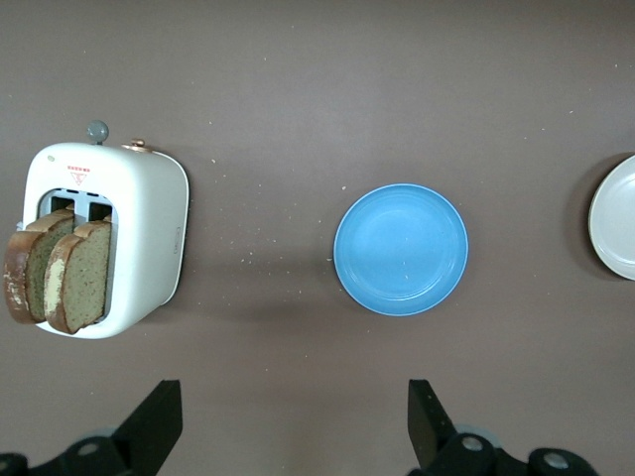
Width-wise, the blue plate comes in at 202mm.
The estimated distance from the toaster at (119, 232) to the blue plate at (400, 247) is 379mm.
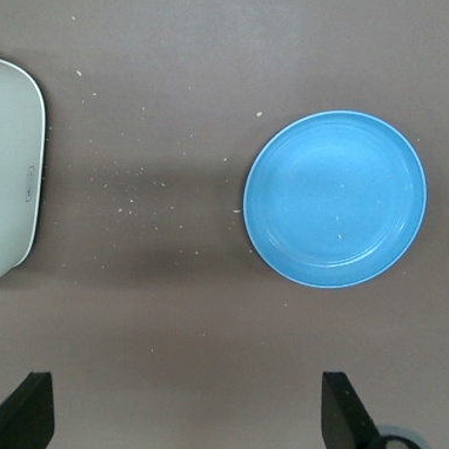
The estimated distance from the blue plate at (335, 199) to the brown table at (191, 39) is 233mm.
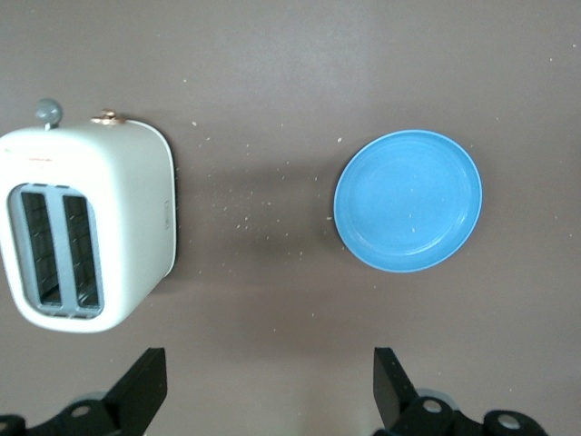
The estimated distance from the cream toaster at (86, 232) to the empty blue plate at (408, 200) is 404mm.
